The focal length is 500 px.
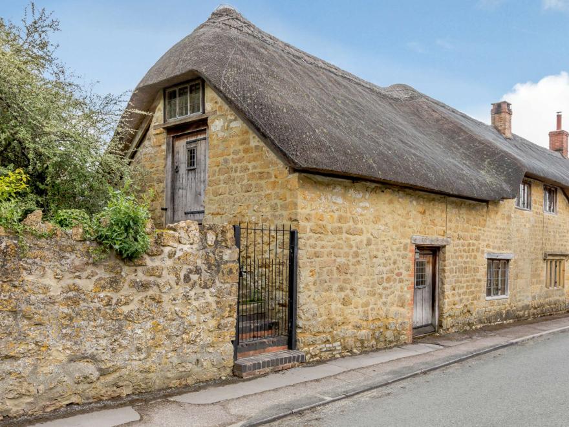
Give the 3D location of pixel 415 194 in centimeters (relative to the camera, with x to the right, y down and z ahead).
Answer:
(268, -39, 1024)

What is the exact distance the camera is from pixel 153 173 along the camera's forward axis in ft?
36.3

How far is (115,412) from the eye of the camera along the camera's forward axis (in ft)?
17.6

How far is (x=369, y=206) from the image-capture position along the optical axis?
916 cm

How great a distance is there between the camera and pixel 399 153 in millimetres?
9781

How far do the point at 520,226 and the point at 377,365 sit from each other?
28.6ft

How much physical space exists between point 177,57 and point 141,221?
5.11 m

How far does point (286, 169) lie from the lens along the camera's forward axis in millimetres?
8188

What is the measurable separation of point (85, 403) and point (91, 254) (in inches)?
63.7

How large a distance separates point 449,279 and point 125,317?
26.5 ft

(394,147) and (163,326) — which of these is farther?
(394,147)

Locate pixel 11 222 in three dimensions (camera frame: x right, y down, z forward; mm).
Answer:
(-2744, 94, 5023)

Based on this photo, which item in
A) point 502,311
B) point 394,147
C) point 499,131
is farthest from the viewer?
point 499,131

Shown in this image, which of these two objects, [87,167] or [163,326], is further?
[87,167]

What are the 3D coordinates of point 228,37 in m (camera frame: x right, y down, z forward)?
(-1.11, -3.49, 9.90)

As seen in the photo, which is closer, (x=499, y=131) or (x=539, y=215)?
(x=539, y=215)

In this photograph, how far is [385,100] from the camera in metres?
14.1

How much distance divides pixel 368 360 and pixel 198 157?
5.10m

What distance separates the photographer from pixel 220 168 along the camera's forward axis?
9.45m

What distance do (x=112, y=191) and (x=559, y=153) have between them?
78.3 ft

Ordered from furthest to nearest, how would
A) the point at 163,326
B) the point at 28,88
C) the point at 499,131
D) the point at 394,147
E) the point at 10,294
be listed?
1. the point at 499,131
2. the point at 394,147
3. the point at 28,88
4. the point at 163,326
5. the point at 10,294

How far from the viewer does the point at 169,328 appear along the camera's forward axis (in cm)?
617

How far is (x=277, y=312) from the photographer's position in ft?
26.7
